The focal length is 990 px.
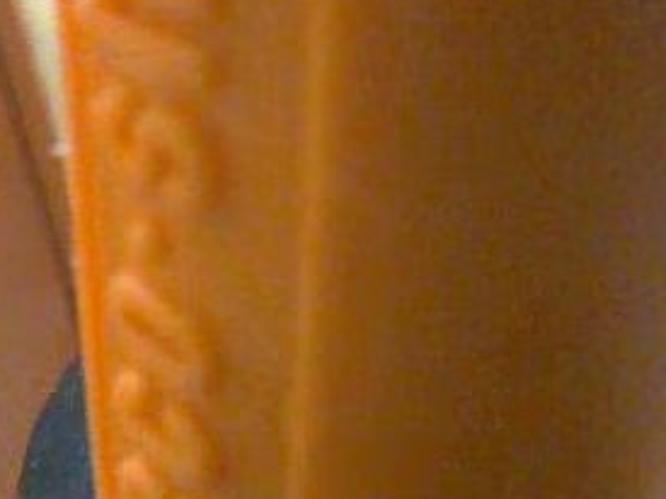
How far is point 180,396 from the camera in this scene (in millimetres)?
61

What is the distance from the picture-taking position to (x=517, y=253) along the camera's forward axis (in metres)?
0.052

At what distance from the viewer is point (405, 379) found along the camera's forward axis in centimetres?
5.6

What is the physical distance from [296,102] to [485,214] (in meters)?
0.011

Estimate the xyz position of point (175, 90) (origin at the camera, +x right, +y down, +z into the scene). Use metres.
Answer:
(-0.008, -0.008, 0.052)

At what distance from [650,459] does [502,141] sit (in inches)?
0.94

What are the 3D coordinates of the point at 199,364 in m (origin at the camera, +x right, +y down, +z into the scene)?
(-0.008, 0.007, 0.059)

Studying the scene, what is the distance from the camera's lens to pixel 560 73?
1.89 inches

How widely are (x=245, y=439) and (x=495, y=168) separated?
0.023 metres

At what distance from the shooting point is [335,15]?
1.82 inches

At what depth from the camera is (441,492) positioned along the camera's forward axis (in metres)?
0.060

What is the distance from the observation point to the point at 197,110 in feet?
0.169

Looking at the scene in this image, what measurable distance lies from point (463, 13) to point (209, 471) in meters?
0.033

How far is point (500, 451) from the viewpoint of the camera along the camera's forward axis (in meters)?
0.059

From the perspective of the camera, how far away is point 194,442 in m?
0.062

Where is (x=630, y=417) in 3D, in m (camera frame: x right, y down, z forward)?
(0.017, 0.009, 0.060)
